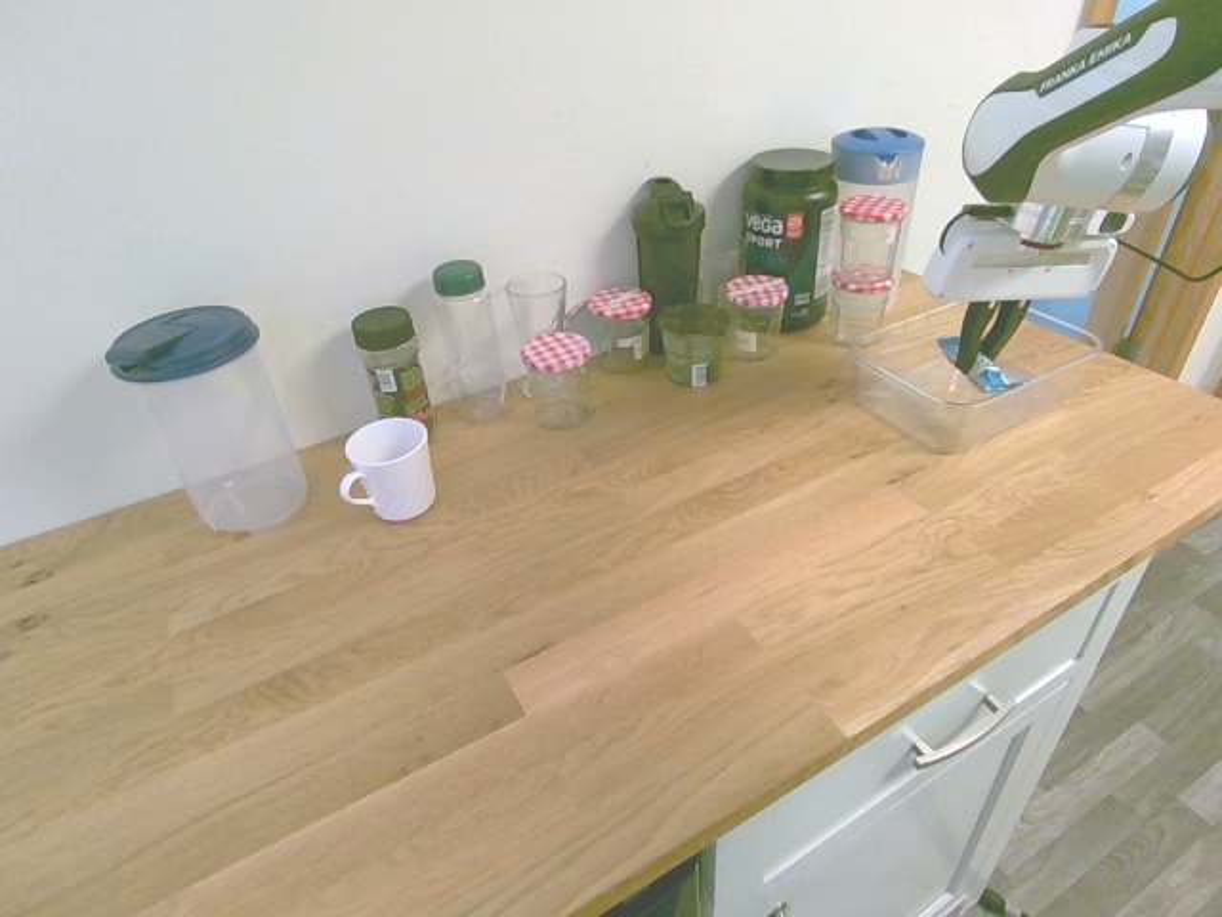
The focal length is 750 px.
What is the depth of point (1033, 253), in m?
0.758
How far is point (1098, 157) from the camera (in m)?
0.585
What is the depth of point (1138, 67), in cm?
47.3
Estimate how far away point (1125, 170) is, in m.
0.590
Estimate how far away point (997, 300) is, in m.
0.793
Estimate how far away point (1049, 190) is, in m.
0.609
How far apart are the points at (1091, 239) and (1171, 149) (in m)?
0.173
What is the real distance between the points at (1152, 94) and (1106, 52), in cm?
5.0
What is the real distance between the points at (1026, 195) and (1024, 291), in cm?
19.2
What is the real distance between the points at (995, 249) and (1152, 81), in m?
0.282
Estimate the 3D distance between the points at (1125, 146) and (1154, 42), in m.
0.133
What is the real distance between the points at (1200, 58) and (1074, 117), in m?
0.091
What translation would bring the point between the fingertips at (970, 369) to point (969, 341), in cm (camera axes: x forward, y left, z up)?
-3.0, 1.7, 2.8
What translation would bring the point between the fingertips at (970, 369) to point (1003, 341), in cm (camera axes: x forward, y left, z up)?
-3.2, -2.0, 2.8
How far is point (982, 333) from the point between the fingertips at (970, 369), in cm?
5.8
